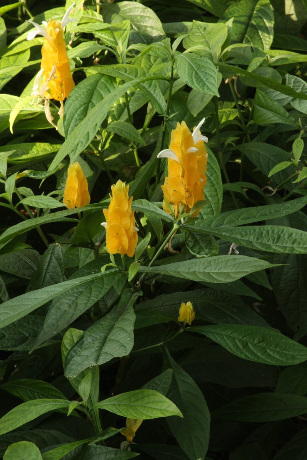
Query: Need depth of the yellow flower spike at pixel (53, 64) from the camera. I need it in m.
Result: I'd say 0.539 m.
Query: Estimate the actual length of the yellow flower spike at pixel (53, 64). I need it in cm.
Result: About 11.0 cm, I think.
